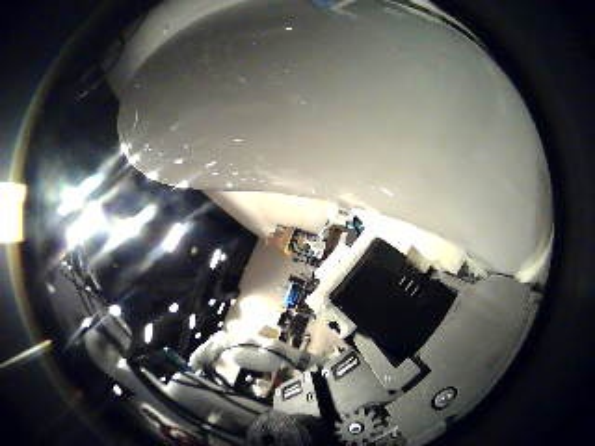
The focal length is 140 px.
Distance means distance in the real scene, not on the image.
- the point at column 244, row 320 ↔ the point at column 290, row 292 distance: 270 centimeters
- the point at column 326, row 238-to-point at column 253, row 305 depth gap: 336 centimeters
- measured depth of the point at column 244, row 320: 486 centimeters
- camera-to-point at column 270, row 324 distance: 471 centimeters
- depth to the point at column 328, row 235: 171 centimeters
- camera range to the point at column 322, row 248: 167 centimeters
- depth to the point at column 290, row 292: 434 centimeters
